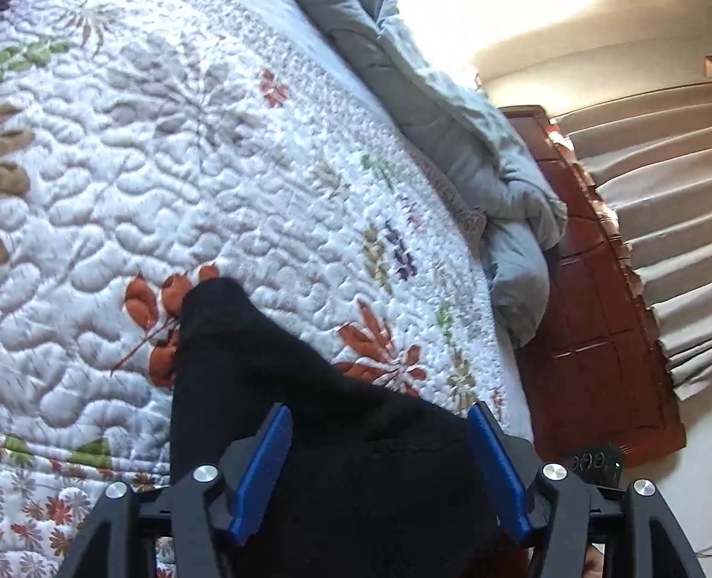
the spot at (400, 338) camera depth: 362 millimeters
measured depth of the spot at (456, 101): 735 millimeters
the spot at (624, 333) depth value: 890 millimeters
3D distance between the spot at (530, 240) and the spot at (490, 460): 947 millimeters
